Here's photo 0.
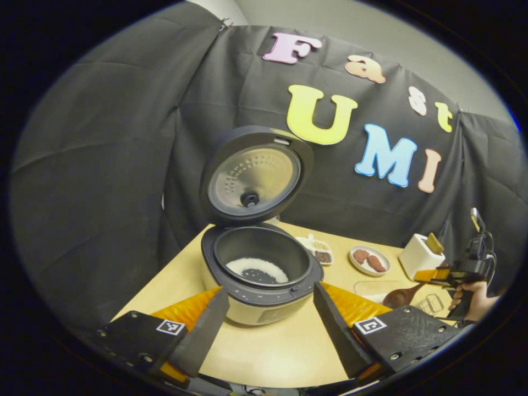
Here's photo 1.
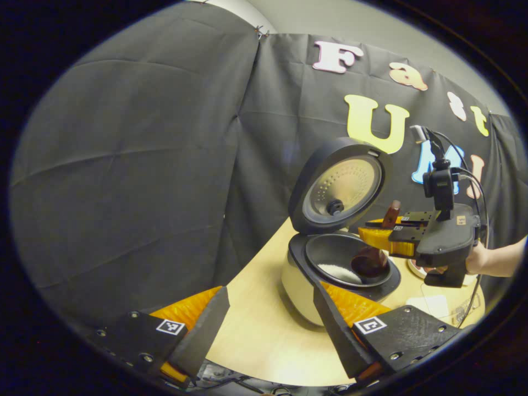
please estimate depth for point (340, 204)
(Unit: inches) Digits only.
15.6
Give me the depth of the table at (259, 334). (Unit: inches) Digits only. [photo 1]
10.2
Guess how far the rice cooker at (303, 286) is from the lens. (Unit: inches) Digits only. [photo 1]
11.6
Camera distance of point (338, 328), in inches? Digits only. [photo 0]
2.6
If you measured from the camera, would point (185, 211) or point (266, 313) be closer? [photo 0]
point (266, 313)
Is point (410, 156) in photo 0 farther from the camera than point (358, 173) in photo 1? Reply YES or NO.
YES.
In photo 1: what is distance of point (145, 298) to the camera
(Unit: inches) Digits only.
21.2
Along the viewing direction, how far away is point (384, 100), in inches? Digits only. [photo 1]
23.5
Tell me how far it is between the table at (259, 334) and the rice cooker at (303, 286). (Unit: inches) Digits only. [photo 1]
6.4
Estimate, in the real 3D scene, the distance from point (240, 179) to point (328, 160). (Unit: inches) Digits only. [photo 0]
23.0
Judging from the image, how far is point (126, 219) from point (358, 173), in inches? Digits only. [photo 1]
28.5
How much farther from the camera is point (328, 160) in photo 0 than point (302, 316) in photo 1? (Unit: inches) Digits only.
18.6
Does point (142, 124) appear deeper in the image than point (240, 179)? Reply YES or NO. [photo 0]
YES.
